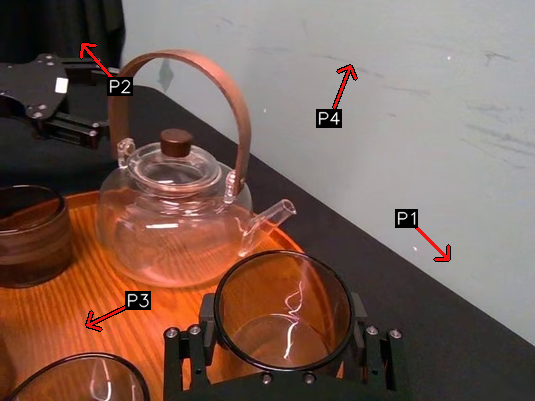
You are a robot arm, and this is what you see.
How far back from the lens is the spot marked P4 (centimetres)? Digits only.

39.1

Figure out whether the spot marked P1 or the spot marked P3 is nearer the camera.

spot marked P3

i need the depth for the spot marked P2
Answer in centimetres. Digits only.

80.8

